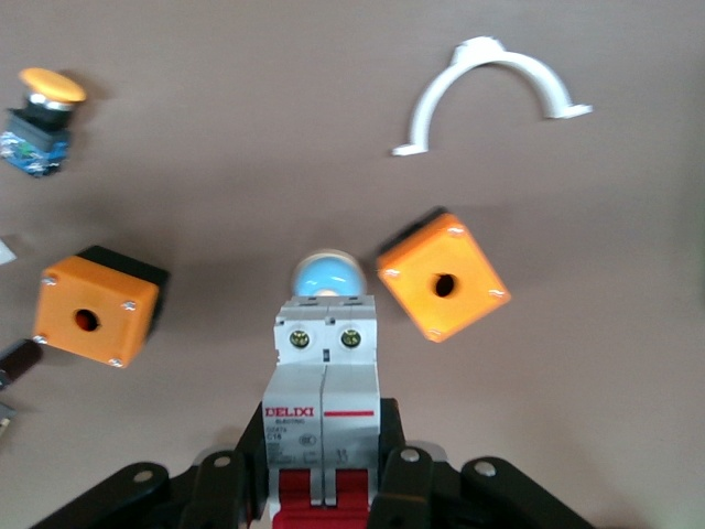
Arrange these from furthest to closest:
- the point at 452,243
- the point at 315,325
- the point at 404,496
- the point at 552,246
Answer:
the point at 552,246 > the point at 452,243 > the point at 315,325 > the point at 404,496

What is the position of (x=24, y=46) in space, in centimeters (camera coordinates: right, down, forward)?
(-26.2, -17.4, 33.5)

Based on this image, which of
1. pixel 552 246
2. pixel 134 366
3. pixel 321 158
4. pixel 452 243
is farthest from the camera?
pixel 134 366

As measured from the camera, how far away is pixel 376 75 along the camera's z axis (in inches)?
13.46

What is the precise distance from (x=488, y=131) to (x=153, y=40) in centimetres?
28.0

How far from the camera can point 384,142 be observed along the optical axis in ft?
1.18

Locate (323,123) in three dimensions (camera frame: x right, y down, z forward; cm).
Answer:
(-2.7, -11.9, 35.5)

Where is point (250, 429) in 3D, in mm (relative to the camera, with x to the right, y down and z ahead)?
(-34, 52, 136)

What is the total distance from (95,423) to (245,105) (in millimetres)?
384

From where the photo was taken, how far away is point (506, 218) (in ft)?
1.26

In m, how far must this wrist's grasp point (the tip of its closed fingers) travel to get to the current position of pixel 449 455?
0.37

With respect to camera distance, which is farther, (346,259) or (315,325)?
(346,259)

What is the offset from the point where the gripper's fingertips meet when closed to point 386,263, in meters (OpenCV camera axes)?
(0.036, -0.062, 0.179)

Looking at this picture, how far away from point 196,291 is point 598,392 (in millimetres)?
428

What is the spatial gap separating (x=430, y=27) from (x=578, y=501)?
0.54 m

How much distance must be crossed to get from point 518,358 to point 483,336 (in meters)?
0.05

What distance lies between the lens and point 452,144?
361mm

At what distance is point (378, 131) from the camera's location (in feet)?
1.17

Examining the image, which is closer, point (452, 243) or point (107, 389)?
point (452, 243)

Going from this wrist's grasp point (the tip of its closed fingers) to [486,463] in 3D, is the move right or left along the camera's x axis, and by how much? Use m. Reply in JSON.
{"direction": "right", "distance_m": 0.044}

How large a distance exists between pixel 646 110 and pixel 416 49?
0.20 m

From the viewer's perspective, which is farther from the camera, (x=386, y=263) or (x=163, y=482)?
(x=386, y=263)

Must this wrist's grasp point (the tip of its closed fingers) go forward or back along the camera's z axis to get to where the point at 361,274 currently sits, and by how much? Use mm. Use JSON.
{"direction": "forward", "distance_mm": 228}

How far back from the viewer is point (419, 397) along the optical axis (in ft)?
1.48

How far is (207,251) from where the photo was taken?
394mm

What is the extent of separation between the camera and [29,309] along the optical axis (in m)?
0.42

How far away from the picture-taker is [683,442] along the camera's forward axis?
1.550 ft
